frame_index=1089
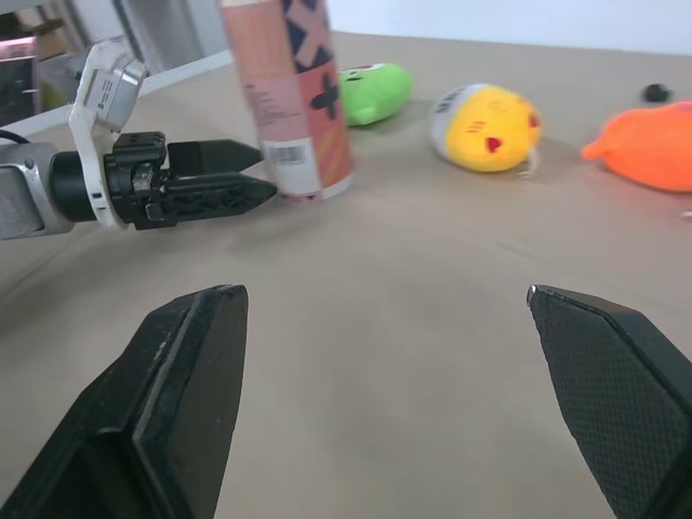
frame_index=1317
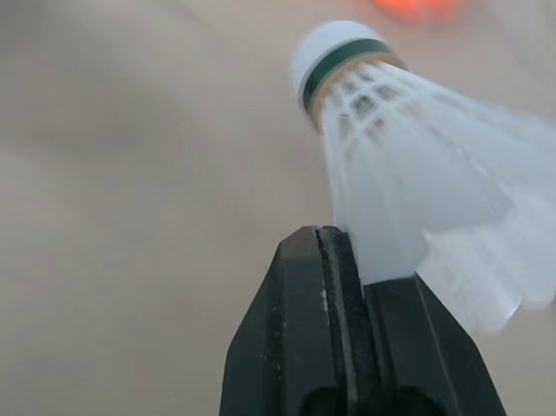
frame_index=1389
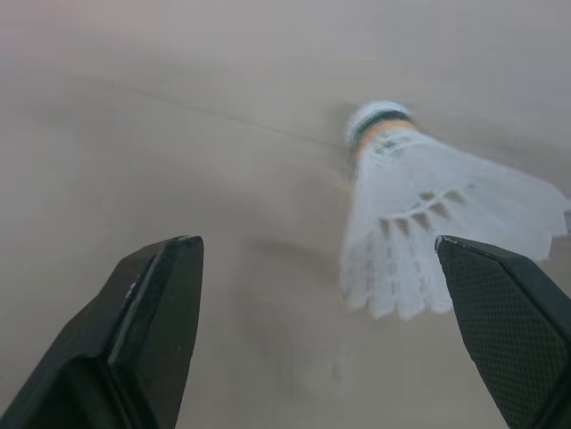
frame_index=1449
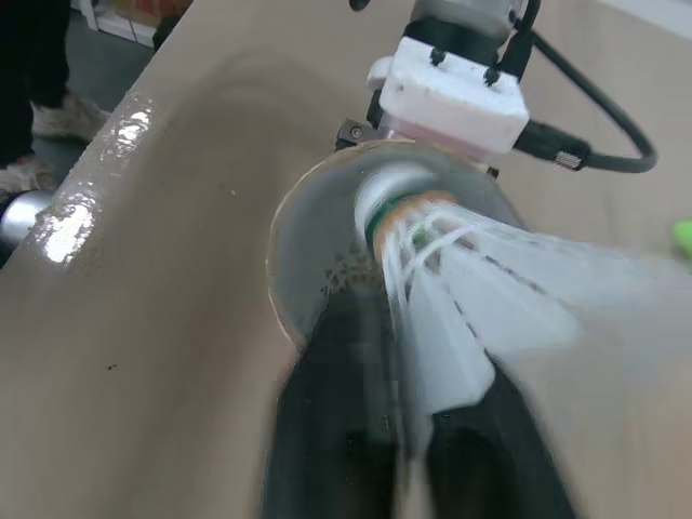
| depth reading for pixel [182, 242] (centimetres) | 24.1 |
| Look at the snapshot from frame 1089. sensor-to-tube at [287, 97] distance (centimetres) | 27.4 |
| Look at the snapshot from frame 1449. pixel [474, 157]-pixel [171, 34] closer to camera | pixel [474, 157] |
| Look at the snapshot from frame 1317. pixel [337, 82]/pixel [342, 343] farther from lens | pixel [337, 82] |
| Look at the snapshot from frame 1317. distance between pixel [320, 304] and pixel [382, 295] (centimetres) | 0.9 |
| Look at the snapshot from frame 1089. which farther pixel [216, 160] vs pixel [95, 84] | pixel [216, 160] |
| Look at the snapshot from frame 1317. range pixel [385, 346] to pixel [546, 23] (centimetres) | 45.8 |
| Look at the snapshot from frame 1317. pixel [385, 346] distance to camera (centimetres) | 6.1 |
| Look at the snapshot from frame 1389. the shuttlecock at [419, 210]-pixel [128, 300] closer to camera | pixel [128, 300] |
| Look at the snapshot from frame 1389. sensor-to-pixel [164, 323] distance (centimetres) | 6.6 |
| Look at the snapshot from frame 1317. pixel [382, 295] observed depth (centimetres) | 6.7 |
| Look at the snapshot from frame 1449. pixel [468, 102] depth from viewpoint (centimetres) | 13.2 |
